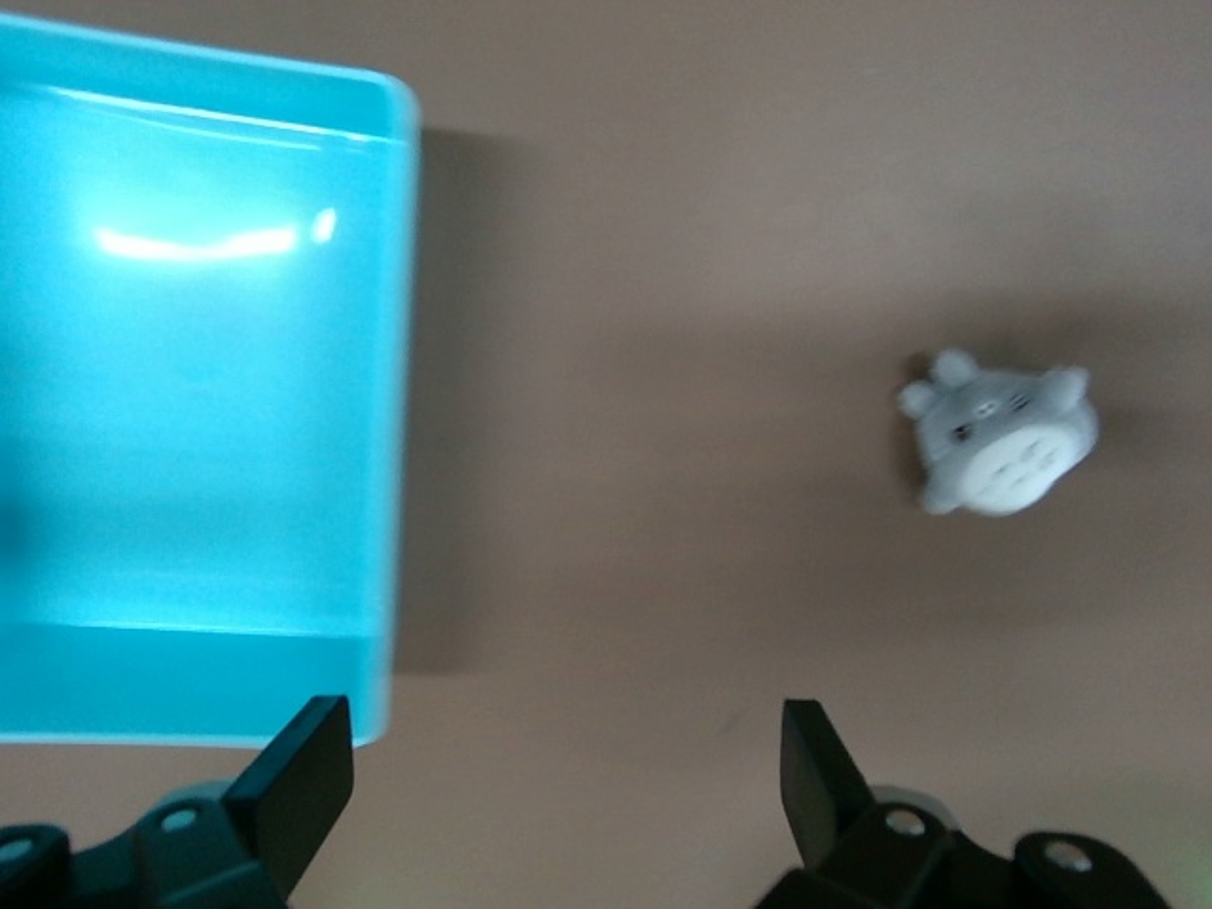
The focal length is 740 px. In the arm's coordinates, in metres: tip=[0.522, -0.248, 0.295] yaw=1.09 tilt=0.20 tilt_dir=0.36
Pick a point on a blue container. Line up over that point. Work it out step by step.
Blue container: at (209, 218)
Where the gripper would land: (522, 459)
Offset right in the image ≈ -0.164 m
Offset up in the image ≈ 0.143 m
Image right, in the arm's axes = (cos(yaw), sin(yaw)) = (cos(1.09), sin(1.09)) = (0.462, 0.887)
Image up, in the arm's axes = (-sin(yaw), cos(yaw)) = (-0.887, 0.462)
Move = offset right * image right + offset up * image up = -0.164 * (0.462, 0.887) + 0.143 * (-0.887, 0.462) = (-0.203, -0.079) m
Target = tip + move = (0.522, -0.248) + (-0.203, -0.079) = (0.319, -0.327) m
Distance to move = sqrt((-0.203)^2 + (-0.079)^2) = 0.218 m
Lined up before the move (within 0.02 m)? 0.218 >= 0.02, so no
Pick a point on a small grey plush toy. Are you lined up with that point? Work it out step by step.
Small grey plush toy: at (1004, 434)
Where the gripper would land: (522, 459)
Offset right in the image ≈ 0.275 m
Offset up in the image ≈ 0.015 m
Image right, in the arm's axes = (cos(yaw), sin(yaw)) = (cos(1.09), sin(1.09)) = (0.462, 0.887)
Image up, in the arm's axes = (-sin(yaw), cos(yaw)) = (-0.887, 0.462)
Move = offset right * image right + offset up * image up = 0.275 * (0.462, 0.887) + 0.015 * (-0.887, 0.462) = (0.114, 0.251) m
Target = tip + move = (0.522, -0.248) + (0.114, 0.251) = (0.636, 0.003) m
Distance to move = sqrt(0.114^2 + 0.251^2) = 0.276 m
Lined up (within 0.02 m)? 0.276 >= 0.02, so no
